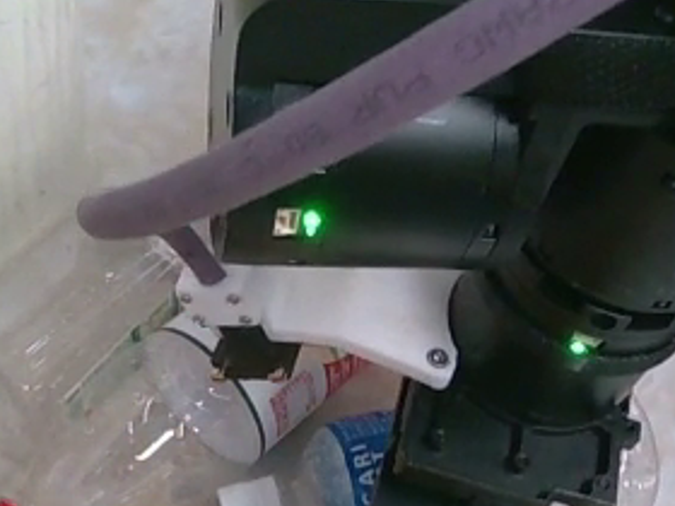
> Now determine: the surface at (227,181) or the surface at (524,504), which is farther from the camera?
surface at (524,504)
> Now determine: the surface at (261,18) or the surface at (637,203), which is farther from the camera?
surface at (637,203)
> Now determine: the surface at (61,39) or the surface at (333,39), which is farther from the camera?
surface at (61,39)
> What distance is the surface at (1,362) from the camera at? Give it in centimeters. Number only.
35.9
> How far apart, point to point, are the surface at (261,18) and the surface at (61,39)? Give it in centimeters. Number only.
22.7
